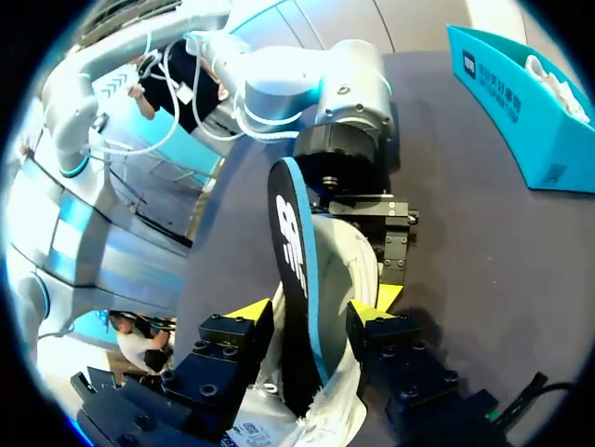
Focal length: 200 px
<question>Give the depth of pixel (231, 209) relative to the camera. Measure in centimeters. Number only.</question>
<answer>37.6</answer>
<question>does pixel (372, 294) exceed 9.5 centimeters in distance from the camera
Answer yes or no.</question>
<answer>yes</answer>
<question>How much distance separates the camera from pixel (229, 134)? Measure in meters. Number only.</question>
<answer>1.033</answer>
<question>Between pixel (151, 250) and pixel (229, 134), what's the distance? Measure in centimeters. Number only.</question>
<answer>82.9</answer>
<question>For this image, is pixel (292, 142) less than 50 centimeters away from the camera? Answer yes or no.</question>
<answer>yes</answer>
